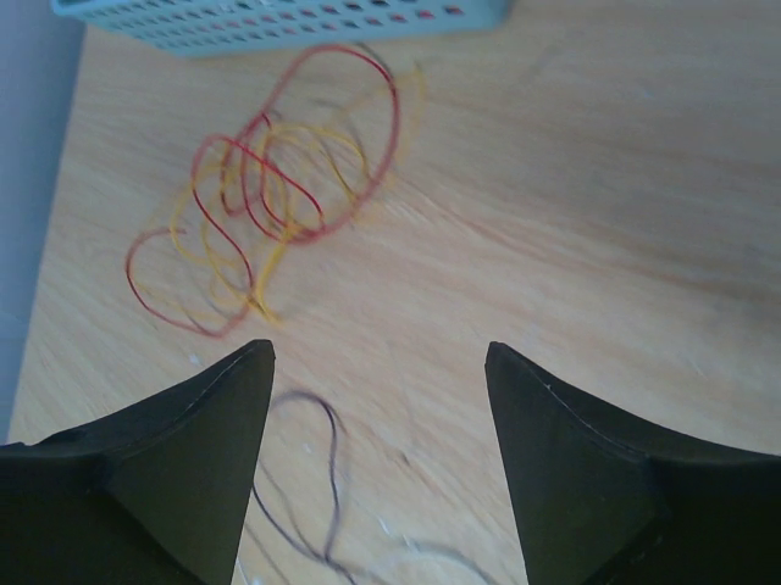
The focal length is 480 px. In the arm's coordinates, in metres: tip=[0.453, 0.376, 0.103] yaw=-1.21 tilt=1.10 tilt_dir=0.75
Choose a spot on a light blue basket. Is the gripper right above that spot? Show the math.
Light blue basket: pixel (183, 27)
Spot straight below the gripper: (493, 348)
Error right in the picture ~ -0.168 m
Error up in the picture ~ 0.193 m
Picture right, in the arm's axes = (cos(yaw), sin(yaw)) = (cos(-1.21), sin(-1.21)) = (0.353, -0.936)
Picture up, in the arm's axes = (-sin(yaw), cos(yaw)) = (0.936, 0.353)
Move = error right * picture right + error up * picture up = -0.168 * (0.353, -0.936) + 0.193 * (0.936, 0.353) = (0.121, 0.225) m
Target = tip + move = (0.453, 0.376) + (0.121, 0.225) = (0.574, 0.601) m
Length of the move = sqrt(0.121**2 + 0.225**2) = 0.255 m
Lined up (within 0.02 m)? 0.255 >= 0.02, so no
